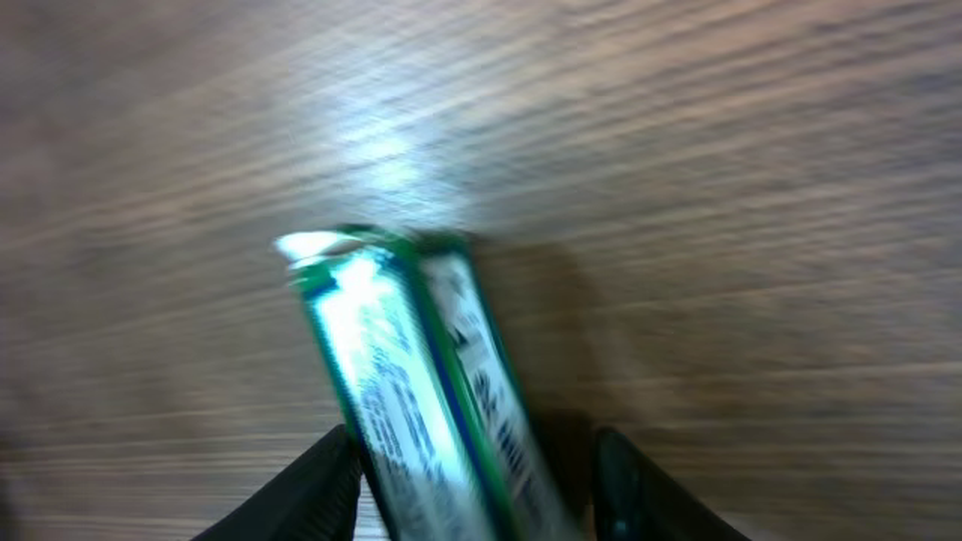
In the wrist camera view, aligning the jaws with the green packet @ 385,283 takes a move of 1.4 cm to the left and 3.7 cm up.
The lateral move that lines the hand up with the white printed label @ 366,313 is 1.8 cm to the left.
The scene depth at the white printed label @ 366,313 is 7.9 cm.
